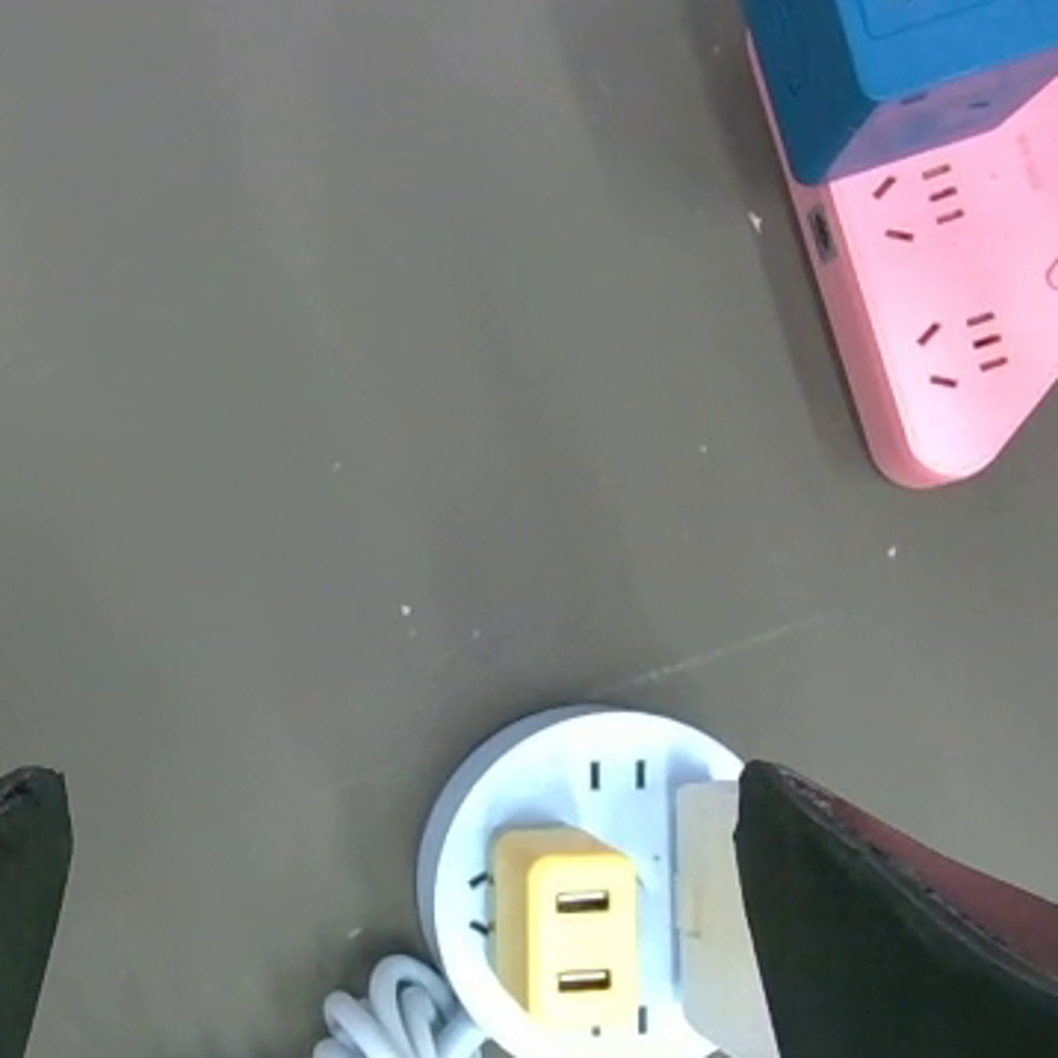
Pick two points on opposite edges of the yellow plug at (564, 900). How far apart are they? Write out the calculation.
Physical size ~ 4.5 cm
Opposite edges: (564, 828), (564, 1029)
Size in pixels = 1029 - 828 = 201 px
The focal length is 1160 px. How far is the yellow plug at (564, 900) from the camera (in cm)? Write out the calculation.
Depth = focal length * physical size / size in pixels = 1160 * 4.5 / 201 = 26.0 cm
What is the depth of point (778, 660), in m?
0.34
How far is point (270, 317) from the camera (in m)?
0.33
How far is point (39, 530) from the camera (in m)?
0.32
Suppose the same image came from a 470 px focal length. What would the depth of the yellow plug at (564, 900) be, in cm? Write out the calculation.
Depth = focal length * physical size / size in pixels = 470 * 4.5 / 201 = 10.5 cm
